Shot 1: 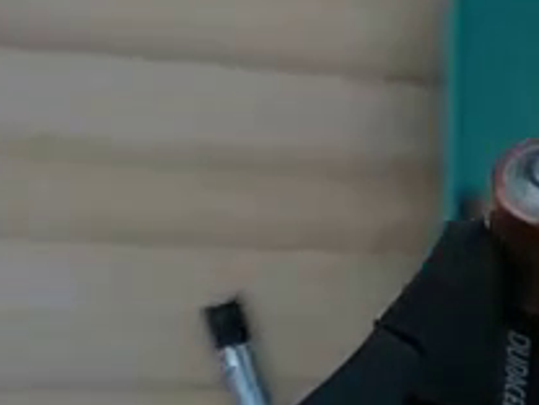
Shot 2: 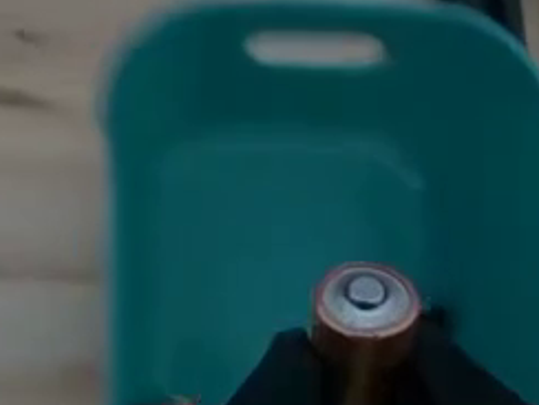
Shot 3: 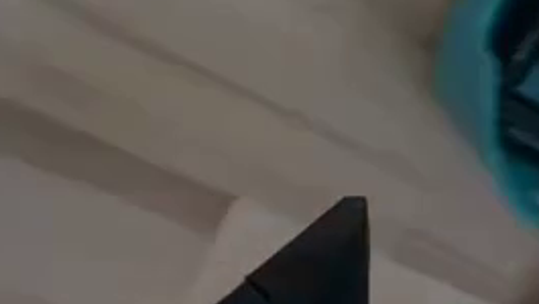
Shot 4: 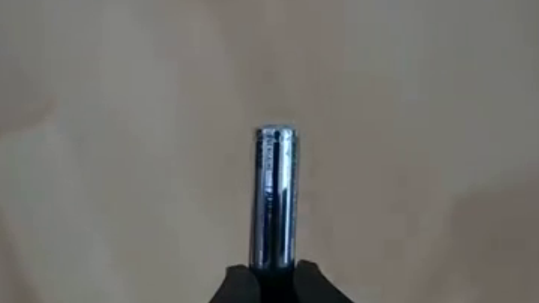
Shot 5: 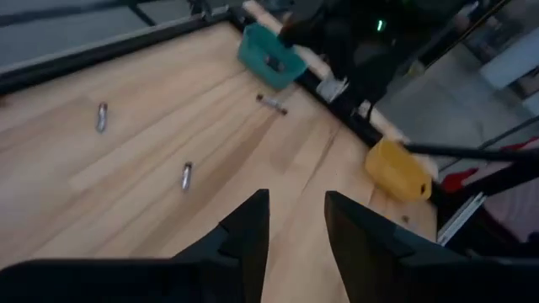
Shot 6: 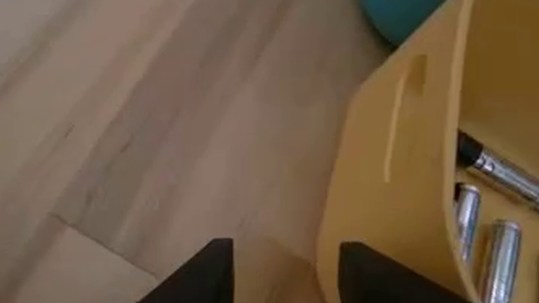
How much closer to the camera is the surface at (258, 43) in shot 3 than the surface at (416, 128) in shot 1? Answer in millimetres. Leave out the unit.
69
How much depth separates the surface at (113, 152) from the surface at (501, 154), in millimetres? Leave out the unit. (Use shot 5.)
215
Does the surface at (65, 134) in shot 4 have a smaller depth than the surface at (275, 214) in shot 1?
Yes
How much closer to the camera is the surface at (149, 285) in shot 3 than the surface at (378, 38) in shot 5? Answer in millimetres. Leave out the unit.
157
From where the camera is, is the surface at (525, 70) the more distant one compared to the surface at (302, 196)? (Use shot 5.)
Yes
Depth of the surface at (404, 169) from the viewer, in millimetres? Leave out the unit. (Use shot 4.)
199
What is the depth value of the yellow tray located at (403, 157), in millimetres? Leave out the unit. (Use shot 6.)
114
